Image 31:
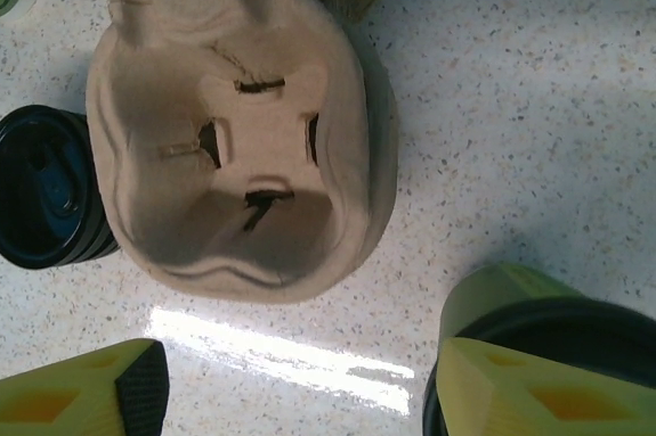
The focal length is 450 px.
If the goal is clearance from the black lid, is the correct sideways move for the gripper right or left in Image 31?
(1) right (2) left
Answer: (1) right
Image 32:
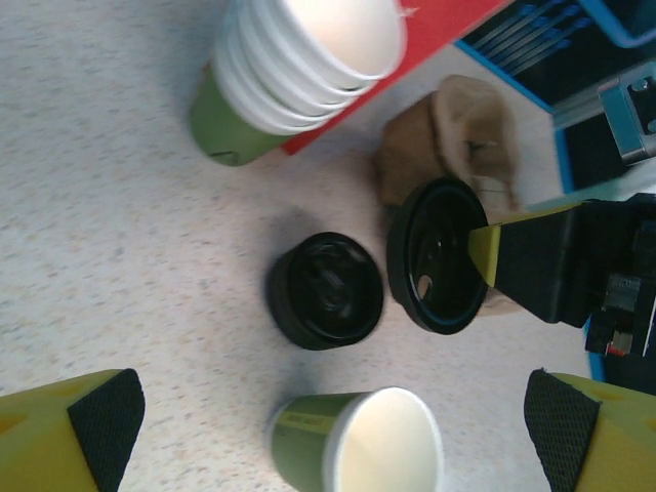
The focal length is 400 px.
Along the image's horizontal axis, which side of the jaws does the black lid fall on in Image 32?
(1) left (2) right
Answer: (2) right
